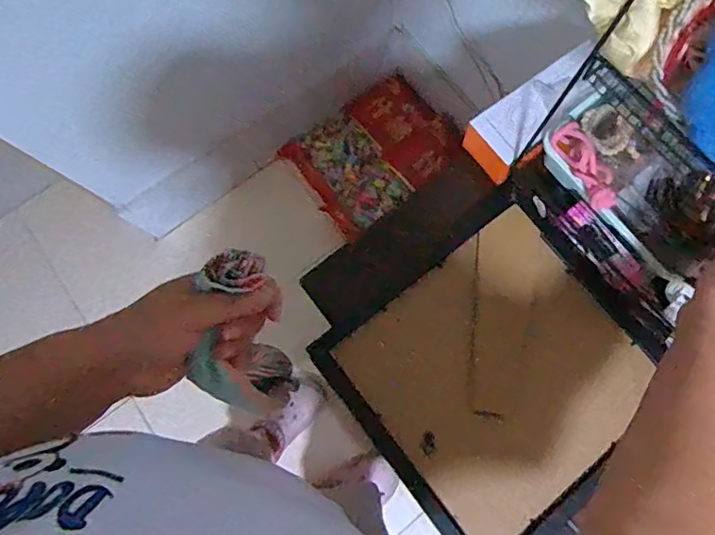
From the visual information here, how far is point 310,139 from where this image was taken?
1.26 metres

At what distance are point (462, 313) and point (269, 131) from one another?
811 mm

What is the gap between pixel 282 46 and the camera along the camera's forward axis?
1.07 metres

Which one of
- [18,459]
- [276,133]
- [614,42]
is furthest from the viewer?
[276,133]

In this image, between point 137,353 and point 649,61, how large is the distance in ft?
1.31

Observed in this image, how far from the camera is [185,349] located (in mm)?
378

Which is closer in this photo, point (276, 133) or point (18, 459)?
point (18, 459)

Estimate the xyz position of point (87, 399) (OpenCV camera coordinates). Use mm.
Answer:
(-163, 79, 362)

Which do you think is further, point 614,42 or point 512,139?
point 512,139

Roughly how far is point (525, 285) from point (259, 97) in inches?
31.83

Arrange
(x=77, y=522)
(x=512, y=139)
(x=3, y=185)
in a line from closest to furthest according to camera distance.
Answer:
(x=77, y=522), (x=512, y=139), (x=3, y=185)

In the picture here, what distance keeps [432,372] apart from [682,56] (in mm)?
361

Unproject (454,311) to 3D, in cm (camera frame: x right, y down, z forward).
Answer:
(10.1, 4.4, 54.9)

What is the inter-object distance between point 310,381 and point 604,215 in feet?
2.62

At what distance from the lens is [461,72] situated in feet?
3.66

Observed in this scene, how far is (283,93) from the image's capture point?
115.9cm

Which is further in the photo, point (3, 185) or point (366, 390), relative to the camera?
point (3, 185)

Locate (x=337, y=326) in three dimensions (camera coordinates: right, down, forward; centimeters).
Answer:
(-1.8, 5.7, 54.9)

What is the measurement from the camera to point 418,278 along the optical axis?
554mm

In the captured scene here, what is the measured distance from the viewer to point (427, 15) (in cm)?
105.8

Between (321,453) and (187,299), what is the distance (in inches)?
35.14

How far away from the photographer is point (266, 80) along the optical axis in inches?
43.98

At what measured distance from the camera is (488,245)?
54.2 centimetres
